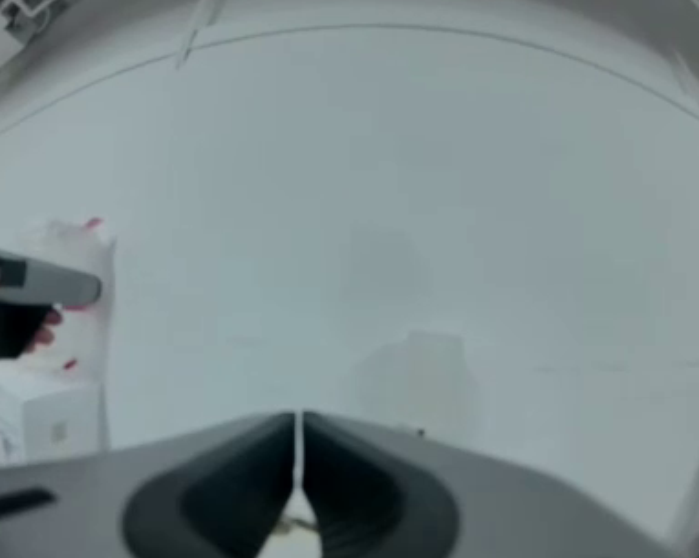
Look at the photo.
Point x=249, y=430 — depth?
That's 8.3 cm.
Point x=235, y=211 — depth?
That's 69.5 cm.
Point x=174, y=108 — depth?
That's 75.8 cm.
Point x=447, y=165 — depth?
That's 70.1 cm.
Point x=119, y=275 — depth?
That's 67.7 cm.
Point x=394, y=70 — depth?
That's 74.8 cm.
